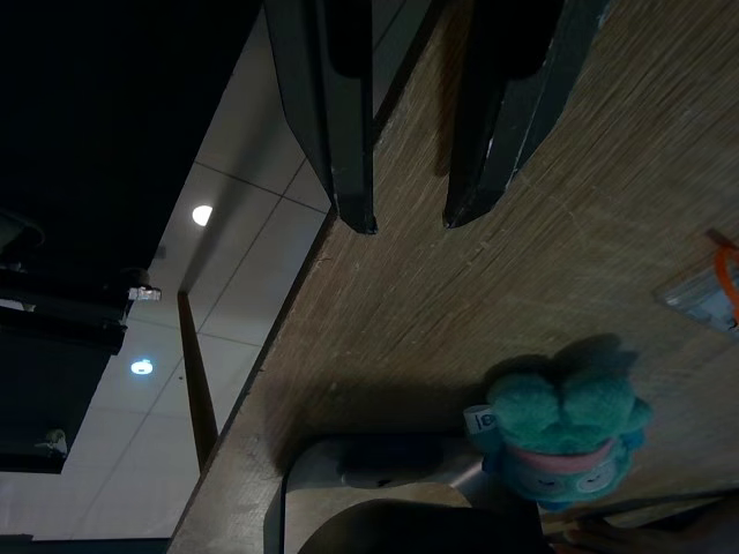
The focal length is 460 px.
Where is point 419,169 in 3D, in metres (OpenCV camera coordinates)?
(0.014, -0.032, 0.126)

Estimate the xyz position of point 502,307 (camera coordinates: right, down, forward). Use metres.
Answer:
(0.055, 0.009, 0.189)

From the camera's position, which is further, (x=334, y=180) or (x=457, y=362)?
(x=457, y=362)

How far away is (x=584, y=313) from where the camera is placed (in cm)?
20.2

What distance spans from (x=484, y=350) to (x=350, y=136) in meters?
0.158

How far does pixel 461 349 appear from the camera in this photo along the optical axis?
0.690 feet

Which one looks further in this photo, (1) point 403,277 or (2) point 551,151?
(1) point 403,277

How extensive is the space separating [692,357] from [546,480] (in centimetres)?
10.4

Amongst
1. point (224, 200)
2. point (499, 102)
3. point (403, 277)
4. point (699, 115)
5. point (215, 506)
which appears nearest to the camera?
point (499, 102)

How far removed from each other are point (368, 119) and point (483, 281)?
11.0 cm

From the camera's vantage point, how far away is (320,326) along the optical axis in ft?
0.590

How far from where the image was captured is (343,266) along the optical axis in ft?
0.509

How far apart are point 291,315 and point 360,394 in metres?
0.075

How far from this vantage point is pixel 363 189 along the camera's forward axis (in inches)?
3.52

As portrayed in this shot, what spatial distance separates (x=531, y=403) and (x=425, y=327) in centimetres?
7.5

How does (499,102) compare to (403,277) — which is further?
(403,277)

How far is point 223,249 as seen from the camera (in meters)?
1.066

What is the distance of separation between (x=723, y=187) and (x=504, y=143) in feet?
0.393

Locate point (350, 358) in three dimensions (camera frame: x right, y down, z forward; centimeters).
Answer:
(-0.8, 3.2, 20.2)

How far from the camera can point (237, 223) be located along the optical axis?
1015mm

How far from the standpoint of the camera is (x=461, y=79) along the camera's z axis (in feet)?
0.333

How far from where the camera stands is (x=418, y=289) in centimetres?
17.2

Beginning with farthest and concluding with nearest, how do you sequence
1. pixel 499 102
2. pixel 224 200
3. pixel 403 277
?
pixel 224 200 > pixel 403 277 > pixel 499 102
